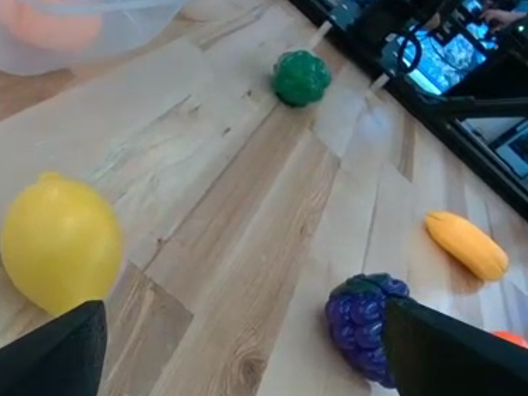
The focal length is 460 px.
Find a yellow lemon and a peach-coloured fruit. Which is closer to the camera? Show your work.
Yellow lemon: at (61, 241), depth ~ 15.3 cm
Peach-coloured fruit: at (48, 20), depth ~ 20.4 cm
Comparison: 15.3 < 20.4
Closer: yellow lemon
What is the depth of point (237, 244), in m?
0.265
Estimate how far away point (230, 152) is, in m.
0.319
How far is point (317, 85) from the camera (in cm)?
40.2
